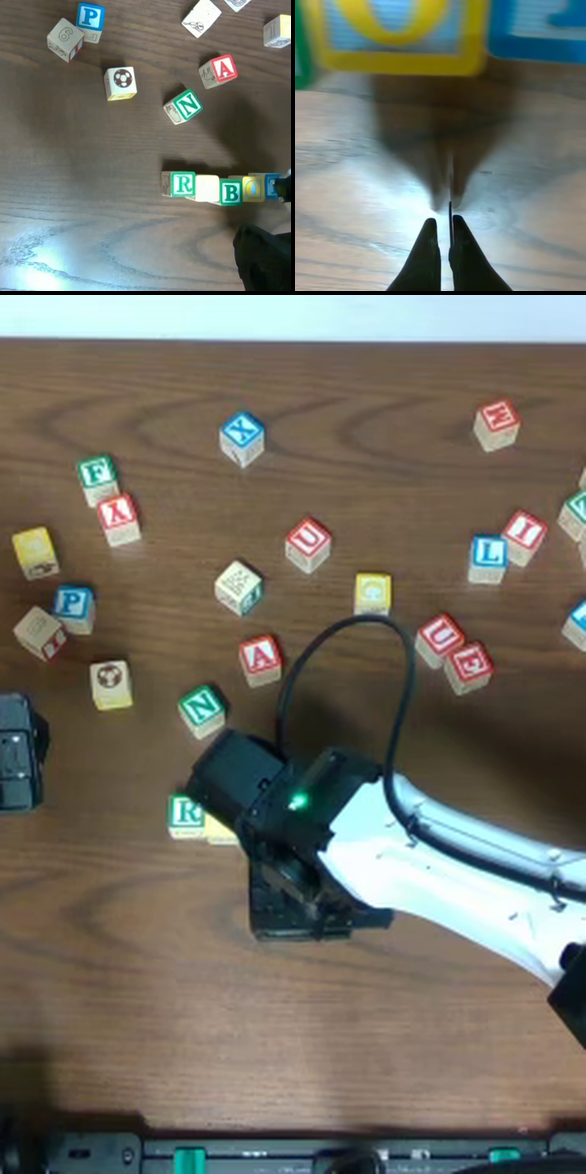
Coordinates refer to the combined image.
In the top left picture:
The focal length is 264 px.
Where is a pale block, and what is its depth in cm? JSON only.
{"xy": [206, 189], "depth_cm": 30.0}
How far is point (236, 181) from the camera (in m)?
0.31
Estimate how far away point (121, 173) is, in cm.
31.8
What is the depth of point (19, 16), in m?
0.31
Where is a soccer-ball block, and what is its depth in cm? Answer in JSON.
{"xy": [121, 82], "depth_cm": 29.4}
